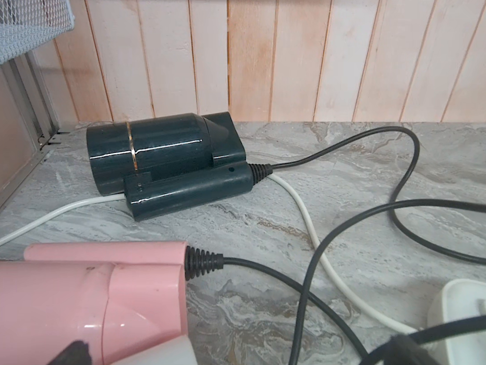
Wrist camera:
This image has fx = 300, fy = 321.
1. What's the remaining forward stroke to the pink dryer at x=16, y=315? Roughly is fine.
5 cm
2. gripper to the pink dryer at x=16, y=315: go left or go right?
left
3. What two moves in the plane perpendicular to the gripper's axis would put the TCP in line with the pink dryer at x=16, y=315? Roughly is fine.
11 cm to the left, 4 cm down
